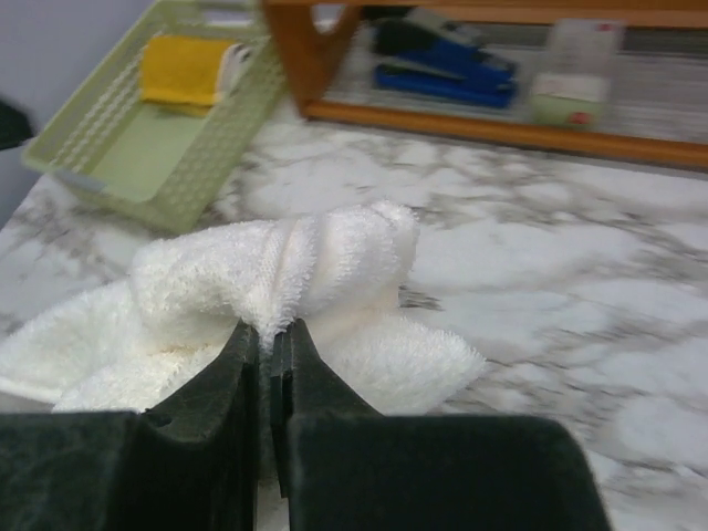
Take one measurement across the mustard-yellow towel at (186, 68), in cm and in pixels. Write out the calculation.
Real size ≈ 8.5 cm
Opposite edges: (183, 104), (189, 36)
Apparent size = √((189 − 183)² + (104 − 36)²) = 68 px
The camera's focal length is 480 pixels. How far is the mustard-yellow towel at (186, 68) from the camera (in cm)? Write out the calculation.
Depth = focal length × real size ÷ apparent size = 480 × 8.5 ÷ 68 = 60.0 cm
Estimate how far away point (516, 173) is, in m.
0.449
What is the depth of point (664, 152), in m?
0.394
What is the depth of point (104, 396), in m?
0.173
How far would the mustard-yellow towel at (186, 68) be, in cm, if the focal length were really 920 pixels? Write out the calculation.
Depth = focal length × real size ÷ apparent size = 920 × 8.5 ÷ 68 = 115.0 cm
